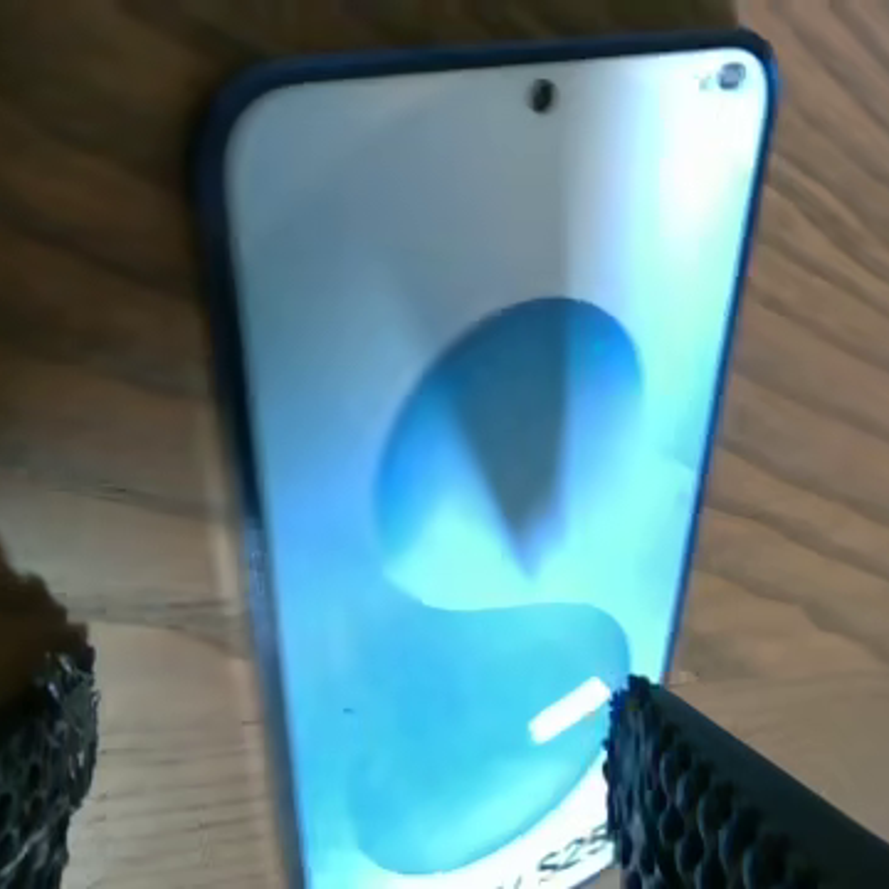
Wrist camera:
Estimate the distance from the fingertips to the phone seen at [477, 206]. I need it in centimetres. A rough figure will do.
6 centimetres.
